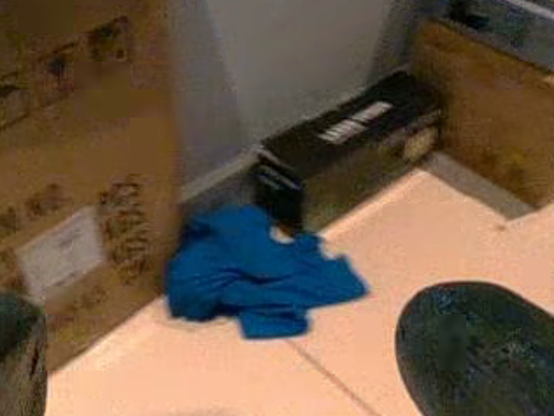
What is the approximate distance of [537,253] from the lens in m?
1.03

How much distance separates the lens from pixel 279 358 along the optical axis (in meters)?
0.89

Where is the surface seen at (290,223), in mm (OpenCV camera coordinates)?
(17, 24, 1024)

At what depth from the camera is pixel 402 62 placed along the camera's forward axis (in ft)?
3.91

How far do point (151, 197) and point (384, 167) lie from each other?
0.40 m

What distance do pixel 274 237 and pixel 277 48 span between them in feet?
0.83

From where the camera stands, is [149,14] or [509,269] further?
[509,269]

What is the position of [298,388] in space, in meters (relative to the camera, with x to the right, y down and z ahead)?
(0.026, 0.221, 0.864)

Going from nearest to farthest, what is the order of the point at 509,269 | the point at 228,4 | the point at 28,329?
the point at 28,329 < the point at 228,4 < the point at 509,269

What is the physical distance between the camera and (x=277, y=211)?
3.383 feet

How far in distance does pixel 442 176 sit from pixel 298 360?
0.42m

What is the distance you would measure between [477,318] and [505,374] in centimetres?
1.0

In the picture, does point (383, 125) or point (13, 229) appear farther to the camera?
point (383, 125)

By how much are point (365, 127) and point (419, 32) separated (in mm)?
179

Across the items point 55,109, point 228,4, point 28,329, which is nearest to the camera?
point 28,329

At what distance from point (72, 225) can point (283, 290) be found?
309 millimetres

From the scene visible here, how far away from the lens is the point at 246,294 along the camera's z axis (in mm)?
925

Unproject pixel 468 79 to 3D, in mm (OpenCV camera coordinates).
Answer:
(272, -181, 1091)

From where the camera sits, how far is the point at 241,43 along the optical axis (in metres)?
0.90

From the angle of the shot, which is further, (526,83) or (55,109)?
(526,83)

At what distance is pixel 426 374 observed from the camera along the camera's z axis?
100 millimetres

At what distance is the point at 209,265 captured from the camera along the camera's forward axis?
924mm

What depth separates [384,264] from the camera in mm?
1012
